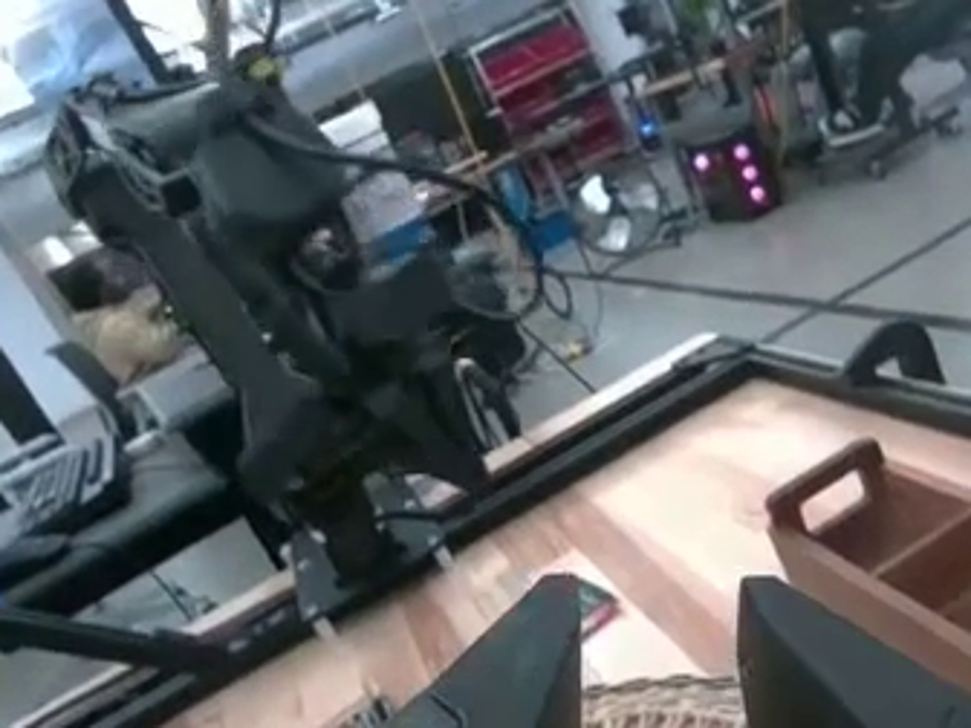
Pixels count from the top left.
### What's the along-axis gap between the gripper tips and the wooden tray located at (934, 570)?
about 28.4 centimetres

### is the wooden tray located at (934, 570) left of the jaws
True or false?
false

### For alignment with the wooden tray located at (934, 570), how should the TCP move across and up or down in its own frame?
15.5 centimetres right, 14.9 centimetres down

